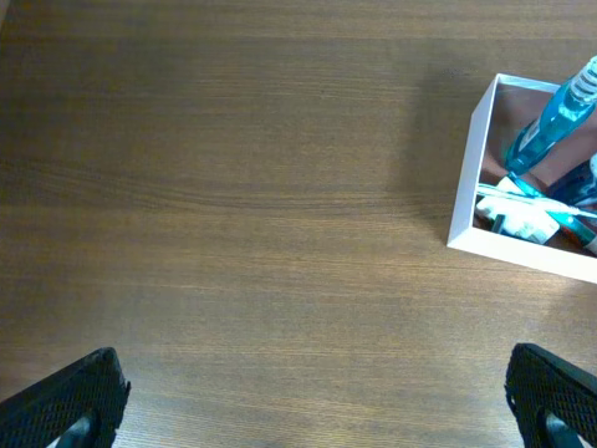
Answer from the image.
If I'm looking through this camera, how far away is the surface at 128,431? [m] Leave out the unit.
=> 0.480
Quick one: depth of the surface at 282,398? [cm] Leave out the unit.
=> 47.0
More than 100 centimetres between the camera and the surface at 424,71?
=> no
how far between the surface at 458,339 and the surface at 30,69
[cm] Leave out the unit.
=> 72.7
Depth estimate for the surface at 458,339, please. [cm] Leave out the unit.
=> 46.4
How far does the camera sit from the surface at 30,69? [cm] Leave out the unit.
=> 63.9
